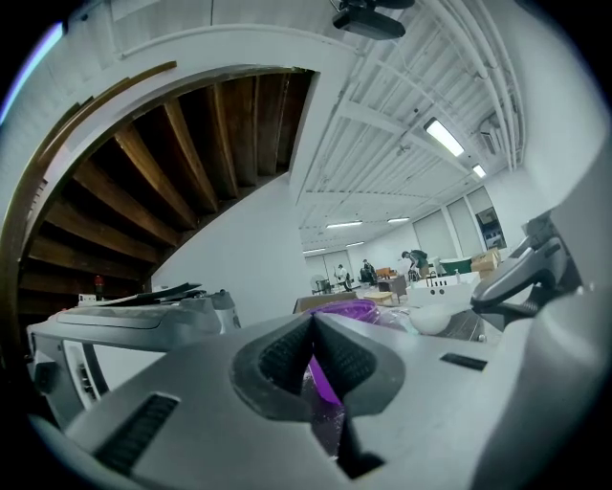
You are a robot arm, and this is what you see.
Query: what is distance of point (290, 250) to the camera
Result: About 168.8 cm.
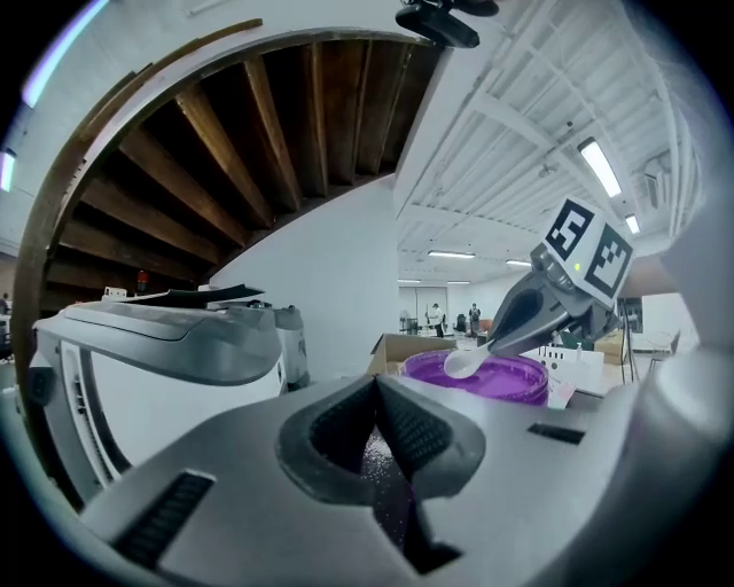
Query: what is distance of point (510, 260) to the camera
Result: About 397.0 cm.
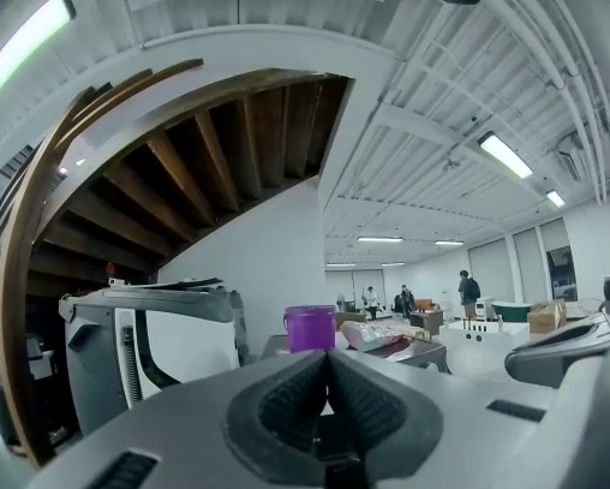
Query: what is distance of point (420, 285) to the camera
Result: About 497.0 cm.
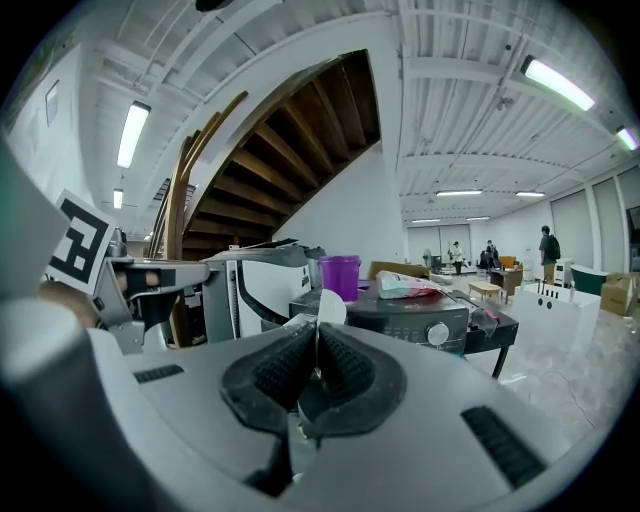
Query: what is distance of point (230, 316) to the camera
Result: About 75.0 cm.
